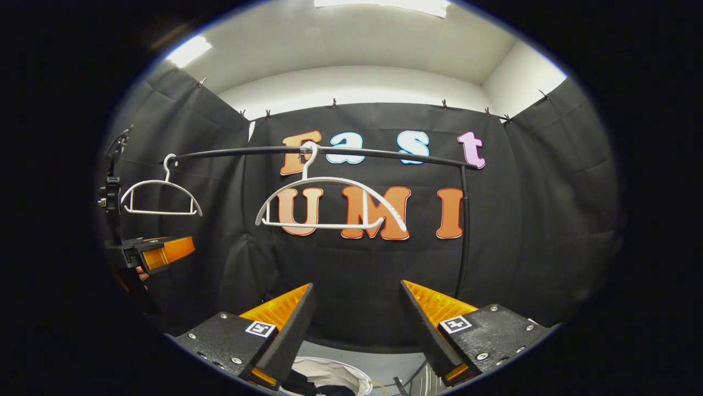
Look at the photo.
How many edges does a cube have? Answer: 12
From where the camera sits, does the spot at pixel (430,122) lie nearer than the spot at pixel (341,96)? (Y/N) Answer: Y.
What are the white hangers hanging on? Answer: a black rail
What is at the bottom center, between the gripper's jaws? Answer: a white basket with dark cloth
How far from the camera would you say the rail @ (385,154) is? In millimeters, please. Tell me briefly. Answer: 403 mm.
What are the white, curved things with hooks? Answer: clothes hangers
